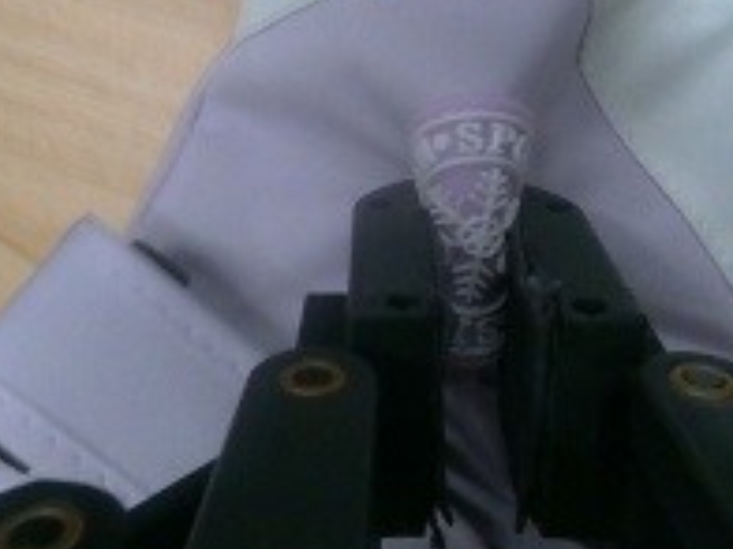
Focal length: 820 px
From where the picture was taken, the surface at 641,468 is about 7.1 cm away.
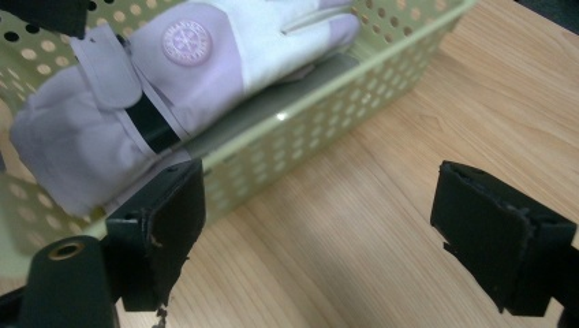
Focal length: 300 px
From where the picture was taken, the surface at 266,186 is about 21.5 cm away.
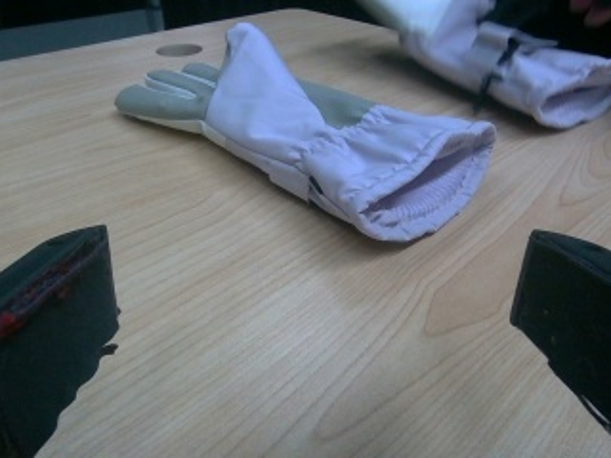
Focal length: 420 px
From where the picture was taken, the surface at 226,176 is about 24.2 cm away.
